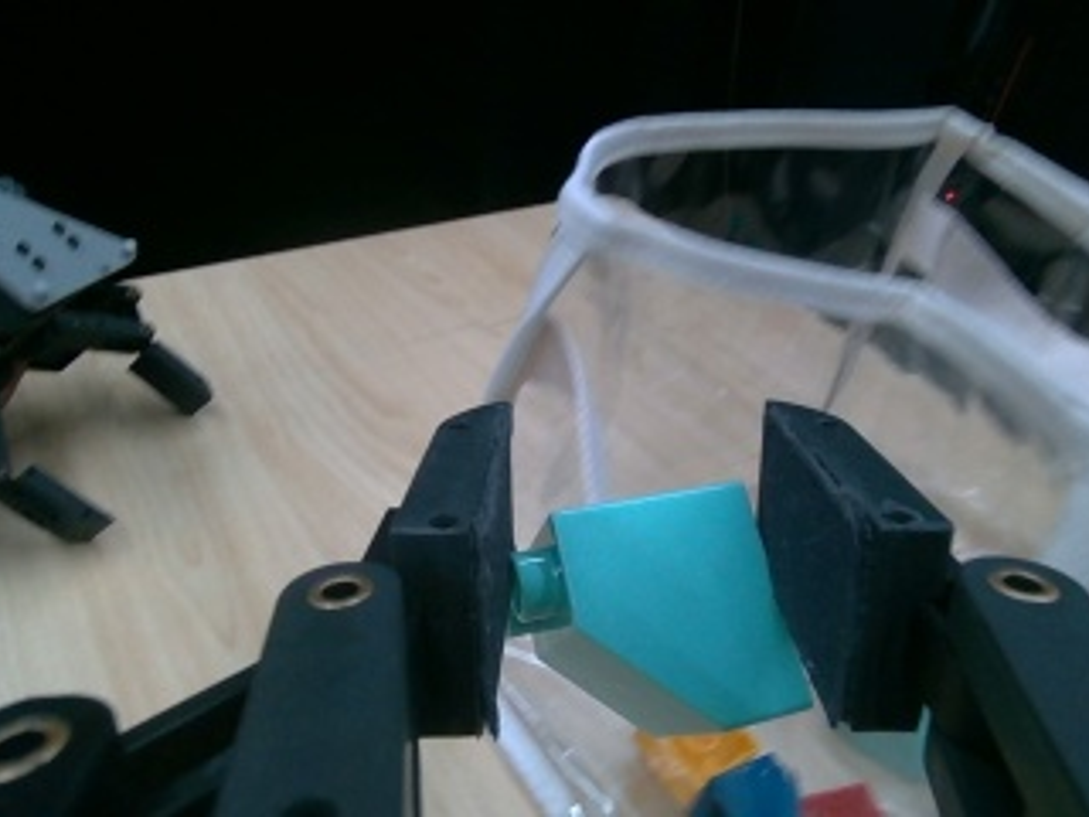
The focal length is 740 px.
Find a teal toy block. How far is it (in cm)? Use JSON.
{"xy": [644, 607], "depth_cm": 9.5}
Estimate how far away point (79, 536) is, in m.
0.319
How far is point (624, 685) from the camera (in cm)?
10.1
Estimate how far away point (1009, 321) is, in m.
0.306
